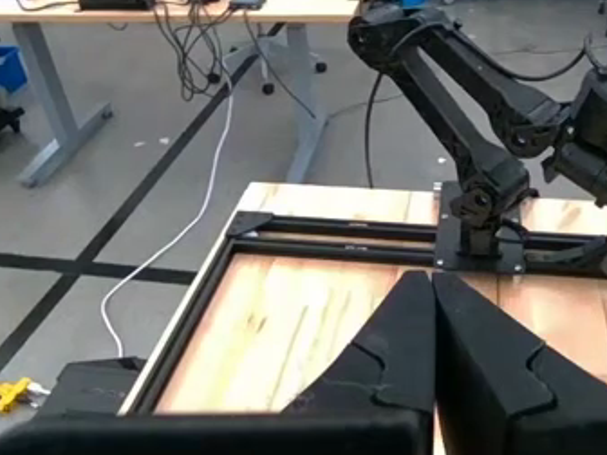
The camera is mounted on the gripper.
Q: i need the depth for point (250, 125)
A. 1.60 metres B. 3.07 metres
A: B. 3.07 metres
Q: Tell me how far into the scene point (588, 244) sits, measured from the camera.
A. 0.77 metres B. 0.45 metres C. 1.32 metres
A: A. 0.77 metres
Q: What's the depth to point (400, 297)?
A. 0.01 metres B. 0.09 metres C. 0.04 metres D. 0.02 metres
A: B. 0.09 metres
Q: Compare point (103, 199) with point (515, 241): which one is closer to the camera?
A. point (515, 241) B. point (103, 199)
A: A. point (515, 241)
